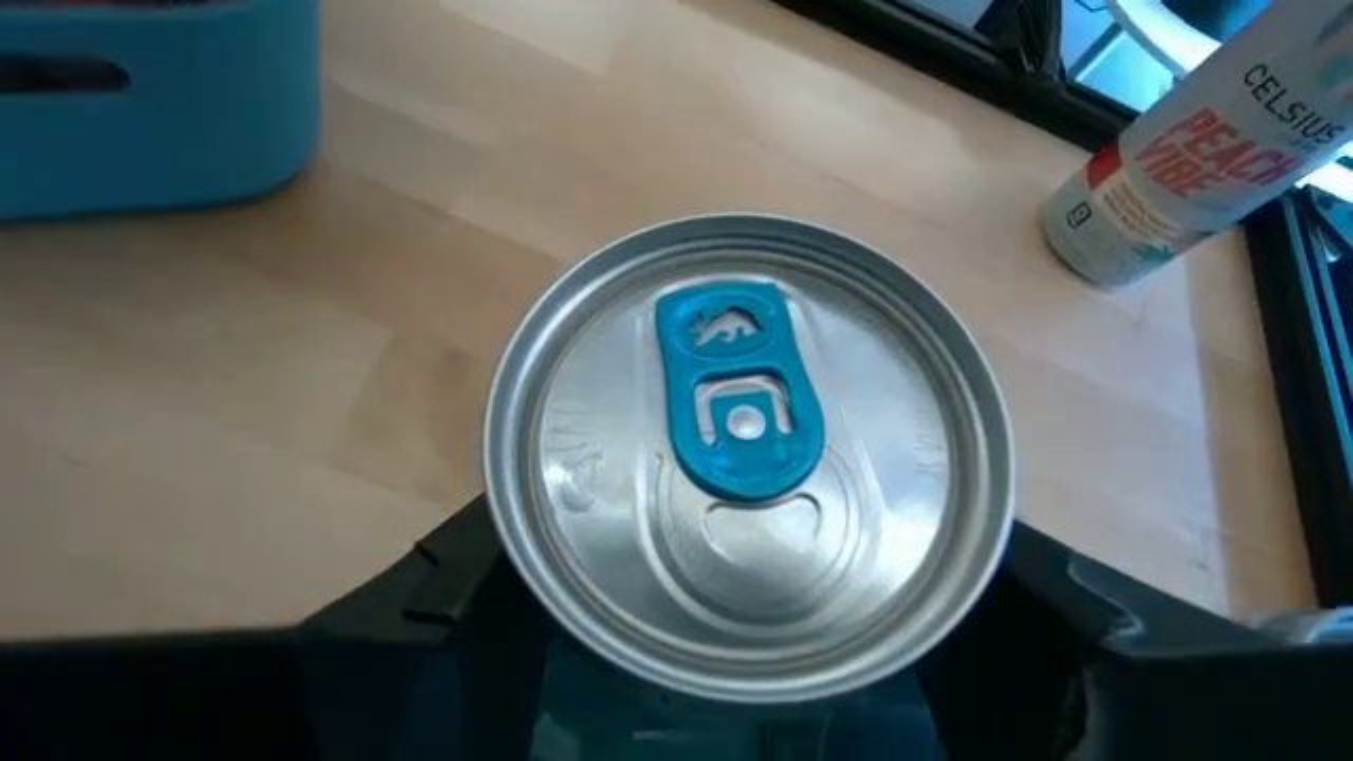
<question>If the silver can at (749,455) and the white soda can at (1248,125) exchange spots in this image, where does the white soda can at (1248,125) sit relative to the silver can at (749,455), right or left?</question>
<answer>left</answer>
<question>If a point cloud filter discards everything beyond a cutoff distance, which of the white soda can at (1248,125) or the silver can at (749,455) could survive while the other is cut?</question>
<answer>the silver can</answer>
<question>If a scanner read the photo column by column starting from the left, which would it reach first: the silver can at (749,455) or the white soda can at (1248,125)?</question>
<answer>the silver can</answer>
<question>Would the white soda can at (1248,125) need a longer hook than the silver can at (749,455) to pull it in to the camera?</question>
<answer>yes</answer>
